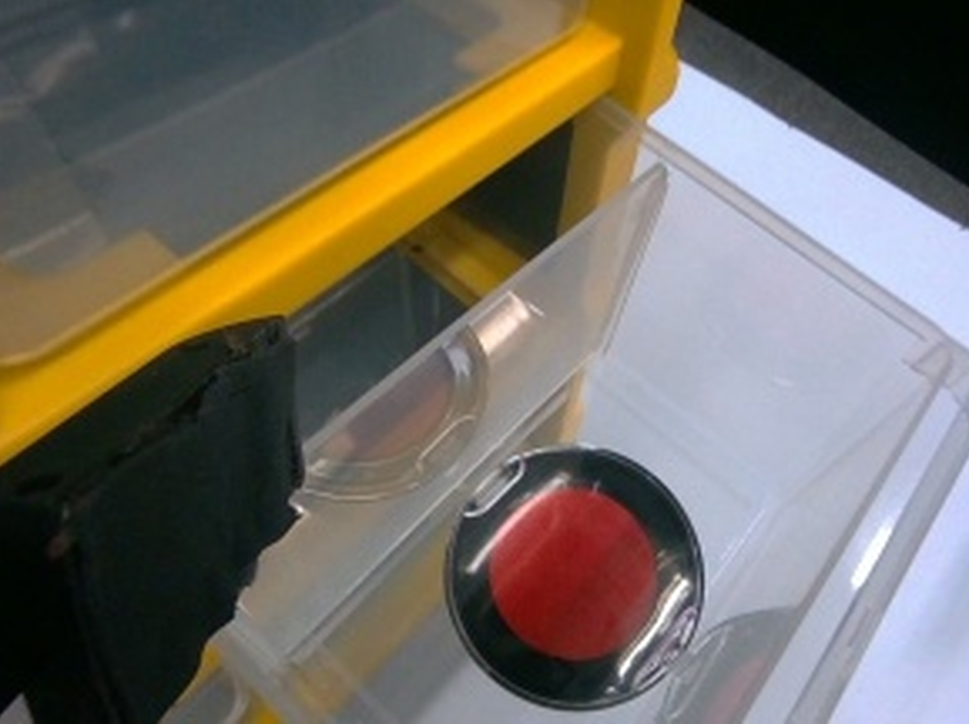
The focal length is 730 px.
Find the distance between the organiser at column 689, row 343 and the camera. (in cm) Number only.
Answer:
19.4
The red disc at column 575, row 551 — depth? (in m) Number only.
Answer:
0.175
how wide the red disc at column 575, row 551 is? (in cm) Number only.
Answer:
3.9
